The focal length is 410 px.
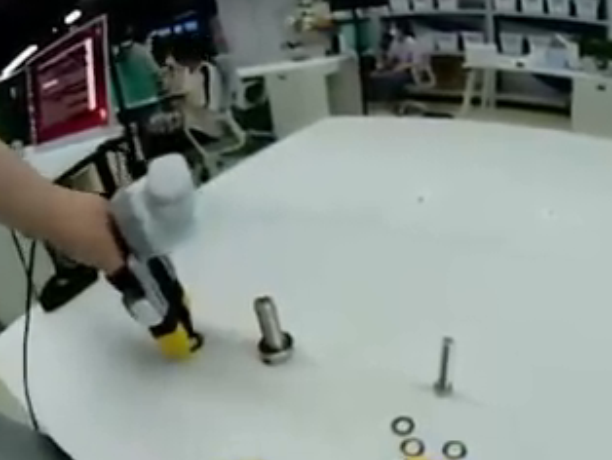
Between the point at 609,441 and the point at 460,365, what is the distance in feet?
0.514

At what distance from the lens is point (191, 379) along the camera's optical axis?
383 mm

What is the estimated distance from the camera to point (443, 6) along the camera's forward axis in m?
4.725

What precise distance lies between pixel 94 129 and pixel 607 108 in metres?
3.006

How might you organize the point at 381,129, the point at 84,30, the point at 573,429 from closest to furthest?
the point at 573,429 < the point at 84,30 < the point at 381,129

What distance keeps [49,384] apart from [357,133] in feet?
3.097

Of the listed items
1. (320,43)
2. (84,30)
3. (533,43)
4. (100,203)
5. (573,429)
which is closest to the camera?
(573,429)

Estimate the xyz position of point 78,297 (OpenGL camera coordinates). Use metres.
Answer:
(-0.358, -0.095, -0.573)

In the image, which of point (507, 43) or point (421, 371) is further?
point (507, 43)

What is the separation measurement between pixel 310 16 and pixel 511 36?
2.557 meters

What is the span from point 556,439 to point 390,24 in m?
5.912

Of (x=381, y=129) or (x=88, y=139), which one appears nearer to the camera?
(x=88, y=139)

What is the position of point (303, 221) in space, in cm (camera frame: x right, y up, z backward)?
(-0.4, 1.4, -66.1)

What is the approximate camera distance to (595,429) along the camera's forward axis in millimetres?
245

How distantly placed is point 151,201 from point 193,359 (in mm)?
183

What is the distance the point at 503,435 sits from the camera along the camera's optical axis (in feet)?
0.876

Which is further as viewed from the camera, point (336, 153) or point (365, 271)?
point (336, 153)

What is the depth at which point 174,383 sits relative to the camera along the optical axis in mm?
381

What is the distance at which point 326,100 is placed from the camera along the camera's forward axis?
392.4 centimetres

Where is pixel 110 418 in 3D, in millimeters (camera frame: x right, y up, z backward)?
(-199, -181, -347)

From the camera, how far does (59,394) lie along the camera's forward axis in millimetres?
382

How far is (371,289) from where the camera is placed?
47.1 cm

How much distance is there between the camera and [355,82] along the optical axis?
4.165 metres
